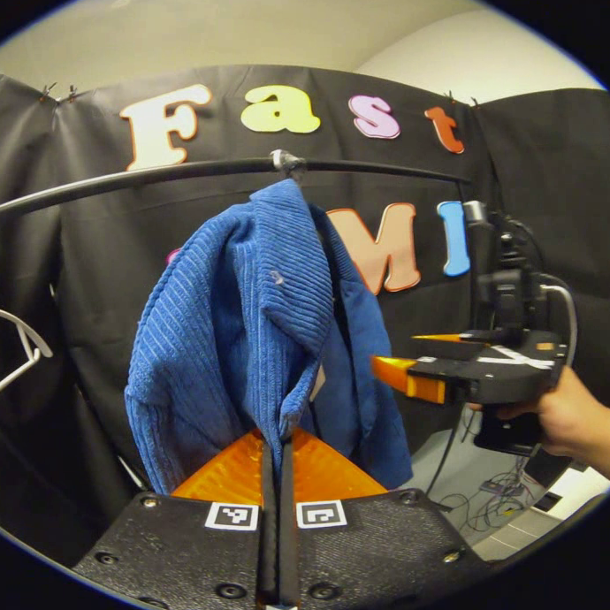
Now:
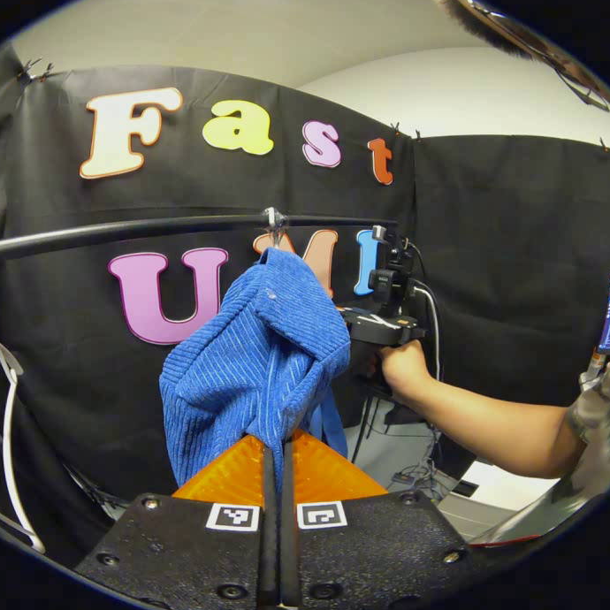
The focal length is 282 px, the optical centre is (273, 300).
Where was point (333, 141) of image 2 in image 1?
[386, 112]
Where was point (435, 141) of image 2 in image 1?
[494, 105]
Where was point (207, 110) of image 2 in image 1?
[241, 100]
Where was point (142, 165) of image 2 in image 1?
[186, 158]
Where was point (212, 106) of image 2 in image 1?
[245, 95]
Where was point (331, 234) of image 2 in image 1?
[407, 208]
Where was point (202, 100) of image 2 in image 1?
[234, 91]
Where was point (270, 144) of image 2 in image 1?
[316, 121]
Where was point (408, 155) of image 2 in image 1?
[473, 123]
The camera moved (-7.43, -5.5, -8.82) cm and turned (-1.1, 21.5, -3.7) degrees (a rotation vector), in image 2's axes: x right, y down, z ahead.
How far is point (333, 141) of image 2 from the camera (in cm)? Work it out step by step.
In image 1: (386, 112)
Lens distortion: too large to triangulate
Depth by eye ≈ 89.4 cm
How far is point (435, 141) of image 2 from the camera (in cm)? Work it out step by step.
In image 1: (494, 105)
Lens distortion: too large to triangulate
Depth by eye ≈ 112.9 cm
